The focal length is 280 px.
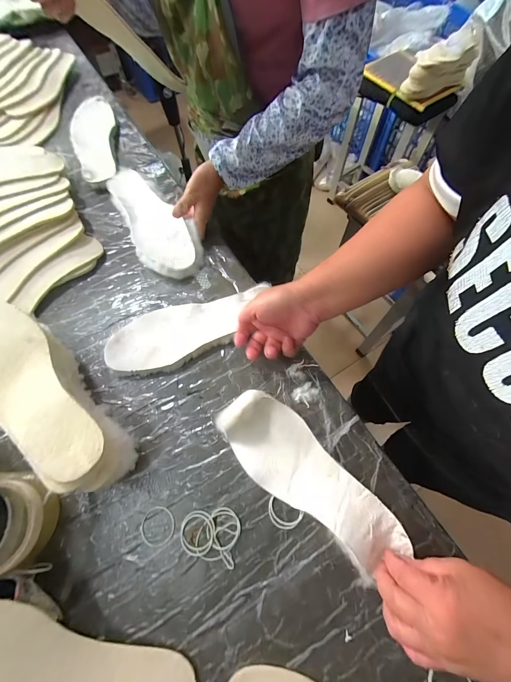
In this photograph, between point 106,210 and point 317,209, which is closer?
point 106,210

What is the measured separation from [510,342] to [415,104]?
1269 mm

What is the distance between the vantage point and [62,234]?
493 mm

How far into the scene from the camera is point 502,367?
0.205 metres

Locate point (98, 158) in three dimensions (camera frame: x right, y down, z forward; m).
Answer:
(-0.316, -0.367, 0.573)

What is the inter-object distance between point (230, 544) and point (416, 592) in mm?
195

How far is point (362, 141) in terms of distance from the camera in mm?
1594

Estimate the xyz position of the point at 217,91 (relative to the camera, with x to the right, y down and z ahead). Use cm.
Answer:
(-5.9, -38.6, 44.0)

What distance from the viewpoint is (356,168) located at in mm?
1569

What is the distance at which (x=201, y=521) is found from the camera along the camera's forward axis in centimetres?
35.0

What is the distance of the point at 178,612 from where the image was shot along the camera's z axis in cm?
31.7

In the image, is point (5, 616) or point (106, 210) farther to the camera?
point (106, 210)

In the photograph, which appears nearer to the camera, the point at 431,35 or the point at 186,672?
the point at 186,672

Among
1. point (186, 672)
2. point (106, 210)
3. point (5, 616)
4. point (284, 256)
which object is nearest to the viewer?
point (5, 616)

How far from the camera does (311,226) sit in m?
1.480

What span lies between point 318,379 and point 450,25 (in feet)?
7.331

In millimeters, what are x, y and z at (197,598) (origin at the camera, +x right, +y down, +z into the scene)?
(-66, 290, 321)

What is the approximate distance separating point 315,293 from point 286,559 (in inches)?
12.33

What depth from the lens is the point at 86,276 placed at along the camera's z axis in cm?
49.5

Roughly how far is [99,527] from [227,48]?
644 mm

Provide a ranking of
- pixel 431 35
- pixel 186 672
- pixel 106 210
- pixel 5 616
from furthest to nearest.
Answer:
pixel 431 35 → pixel 106 210 → pixel 186 672 → pixel 5 616

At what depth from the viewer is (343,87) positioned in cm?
39.4

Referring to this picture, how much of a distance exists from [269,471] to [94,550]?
228 mm
